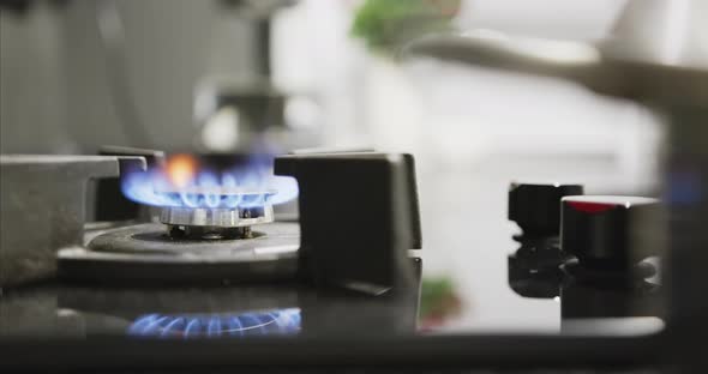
Q: How do the burner ring and the metal burner base compare in size? Which is bigger?
A: The metal burner base
Q: how long is the black knob at (609, 229) actually, not in the image
A rough figure will do.
A: 4 cm
Q: How far is the burner ring at (216, 216) from the metal burner base at (183, 255)? A rough figure will do.
A: 5 cm
